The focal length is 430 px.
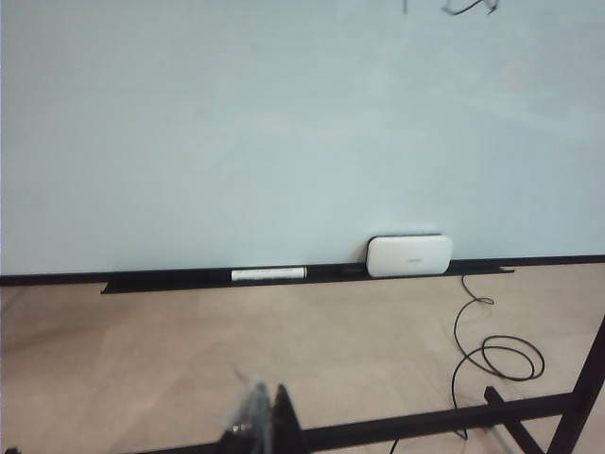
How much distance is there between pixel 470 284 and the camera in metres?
2.014

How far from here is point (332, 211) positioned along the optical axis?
0.612 meters

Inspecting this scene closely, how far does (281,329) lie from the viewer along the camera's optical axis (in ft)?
5.329

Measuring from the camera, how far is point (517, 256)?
2.351ft

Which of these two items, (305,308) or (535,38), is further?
(305,308)

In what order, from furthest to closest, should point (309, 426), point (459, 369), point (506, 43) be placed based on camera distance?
point (459, 369), point (309, 426), point (506, 43)

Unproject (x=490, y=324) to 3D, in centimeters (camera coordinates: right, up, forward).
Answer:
(71.8, -38.8, 172.6)

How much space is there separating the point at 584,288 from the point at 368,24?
2.018 meters

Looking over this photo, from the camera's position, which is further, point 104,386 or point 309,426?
point 104,386

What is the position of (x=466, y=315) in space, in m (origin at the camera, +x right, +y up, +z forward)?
(0.644, -0.362, 1.781)

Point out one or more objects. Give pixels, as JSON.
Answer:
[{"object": "cable", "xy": [492, 351]}]

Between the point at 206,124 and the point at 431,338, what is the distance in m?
1.361

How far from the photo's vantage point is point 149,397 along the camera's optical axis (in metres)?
1.299

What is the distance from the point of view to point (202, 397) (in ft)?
4.283

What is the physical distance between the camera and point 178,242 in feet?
1.920

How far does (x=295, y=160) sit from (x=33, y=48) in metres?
0.313

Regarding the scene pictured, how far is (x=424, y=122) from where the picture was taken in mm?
582

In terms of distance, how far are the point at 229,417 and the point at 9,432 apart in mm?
588
